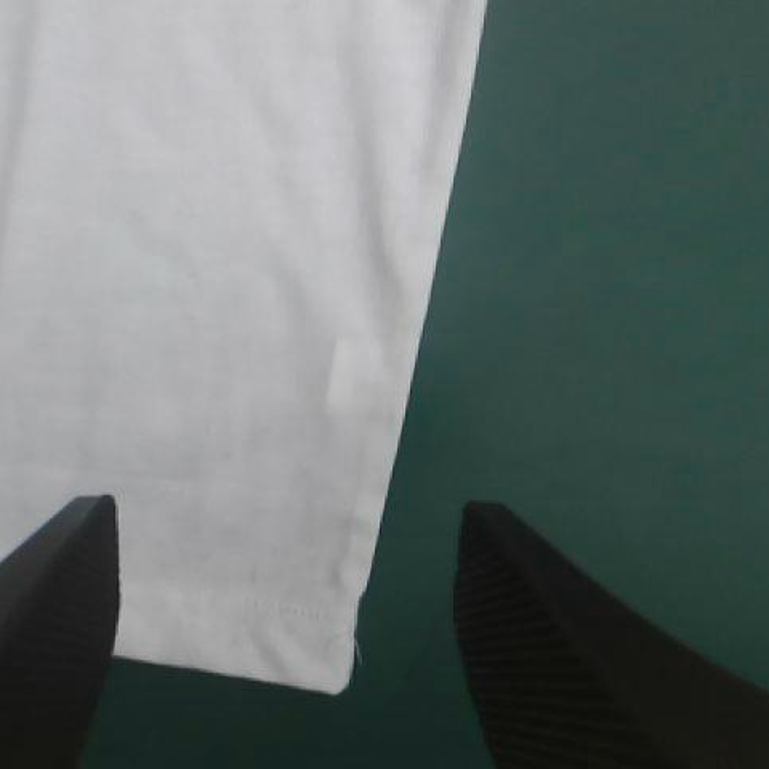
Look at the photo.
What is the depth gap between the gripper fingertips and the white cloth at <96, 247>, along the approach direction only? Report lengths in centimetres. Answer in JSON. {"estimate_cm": 12.6}
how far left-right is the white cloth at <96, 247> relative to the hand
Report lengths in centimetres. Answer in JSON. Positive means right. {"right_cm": -5.6}
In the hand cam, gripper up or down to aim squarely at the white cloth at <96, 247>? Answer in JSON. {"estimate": "up"}
